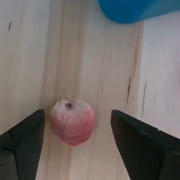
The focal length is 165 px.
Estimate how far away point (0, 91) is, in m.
0.112
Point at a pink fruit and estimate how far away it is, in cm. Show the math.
Location: (72, 121)
Endpoints: (50, 122), (95, 122)
Span in pixels = 95 - 50 = 45 px
Physical span ~ 2.6 cm
Distance = focal length * physical span / span in pixels = 165 * 2.6 / 45 = 9.5 cm
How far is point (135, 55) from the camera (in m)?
0.122
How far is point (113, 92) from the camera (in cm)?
11.9
